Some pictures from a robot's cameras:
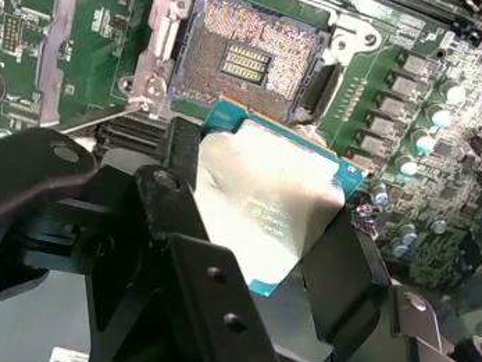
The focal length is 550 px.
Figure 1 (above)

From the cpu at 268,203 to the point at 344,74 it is 0.121 m.
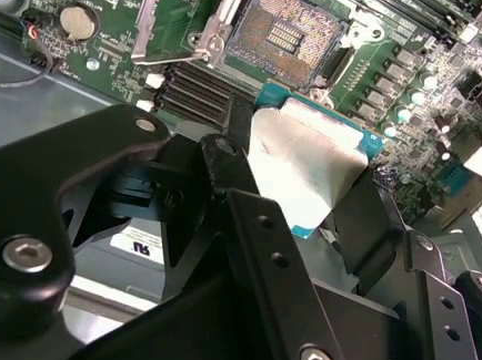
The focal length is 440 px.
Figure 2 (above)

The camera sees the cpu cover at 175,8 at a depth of 0.261 m.
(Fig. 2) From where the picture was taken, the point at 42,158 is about 0.082 m away.
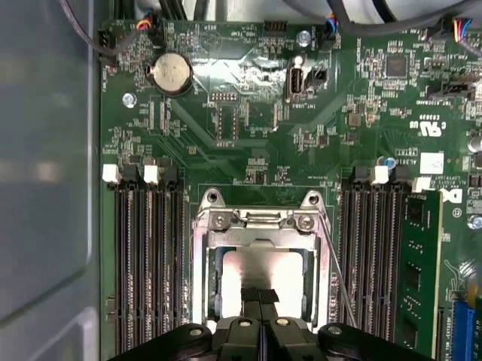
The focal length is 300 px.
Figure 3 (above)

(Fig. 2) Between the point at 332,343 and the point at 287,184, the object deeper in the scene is the point at 287,184.
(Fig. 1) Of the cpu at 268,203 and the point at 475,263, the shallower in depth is the cpu at 268,203.
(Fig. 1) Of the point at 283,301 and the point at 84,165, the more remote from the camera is the point at 283,301.
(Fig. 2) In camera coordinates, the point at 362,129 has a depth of 0.140 m.
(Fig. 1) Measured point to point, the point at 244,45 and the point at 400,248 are 0.142 m apart.
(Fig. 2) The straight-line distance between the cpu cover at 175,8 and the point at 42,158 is 0.204 m.
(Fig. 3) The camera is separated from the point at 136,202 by 0.161 m.
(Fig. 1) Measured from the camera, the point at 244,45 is 0.242 m away.
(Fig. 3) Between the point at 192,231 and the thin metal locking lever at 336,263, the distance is 0.082 m.
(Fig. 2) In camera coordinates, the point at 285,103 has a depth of 0.134 m.
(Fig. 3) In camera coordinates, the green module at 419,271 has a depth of 0.146 m.
